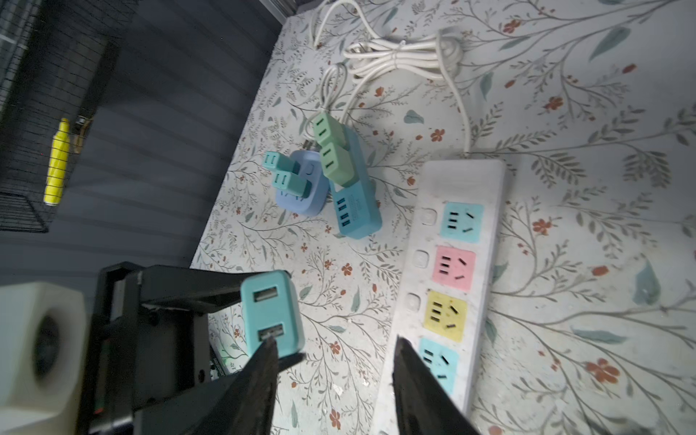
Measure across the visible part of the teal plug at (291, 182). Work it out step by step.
Actual size ≈ 5.7 cm
Opposite edges: (273, 176), (310, 190)
Size in pixels = √((310 - 273)² + (190 - 176)²) = 40 px
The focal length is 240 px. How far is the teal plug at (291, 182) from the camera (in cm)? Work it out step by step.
Distance = focal length × actual size / size in pixels = 240 × 5.7 / 40 = 34.2 cm
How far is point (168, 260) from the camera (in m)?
0.64
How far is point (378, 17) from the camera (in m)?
0.41
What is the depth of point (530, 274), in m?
0.22
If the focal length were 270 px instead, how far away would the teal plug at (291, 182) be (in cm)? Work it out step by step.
Distance = focal length × actual size / size in pixels = 270 × 5.7 / 40 = 38.5 cm
